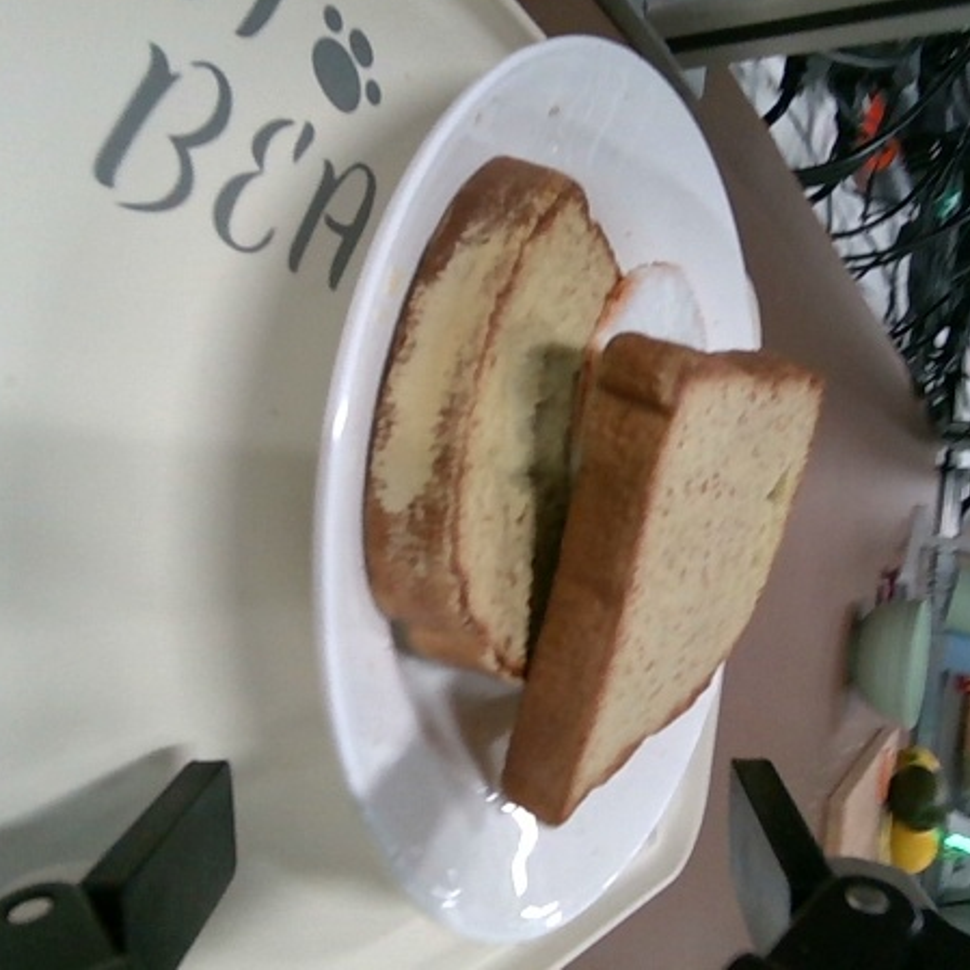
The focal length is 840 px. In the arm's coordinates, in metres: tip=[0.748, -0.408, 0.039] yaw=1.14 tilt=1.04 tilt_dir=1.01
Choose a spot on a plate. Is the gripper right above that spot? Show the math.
Plate: pixel (580, 106)
Spot straight below the gripper: (400, 749)
Error right in the picture ≈ 0.061 m
Error up in the picture ≈ 0.135 m
Picture right, in the arm's axes = (cos(yaw), sin(yaw)) = (cos(1.14), sin(1.14)) = (0.418, 0.909)
Picture up, in the arm's axes = (-sin(yaw), cos(yaw)) = (-0.909, 0.418)
Move = error right × picture right + error up × picture up = 0.061 × (0.418, 0.909) + 0.135 × (-0.909, 0.418) = (-0.097, 0.112) m
New position = tip + move = (0.748, -0.408) + (-0.097, 0.112) = (0.651, -0.296) m
Distance to move = √((-0.097)² + 0.112²) = 0.148 m
Lined up (within 0.02 m)? 0.148 ≥ 0.02, so no
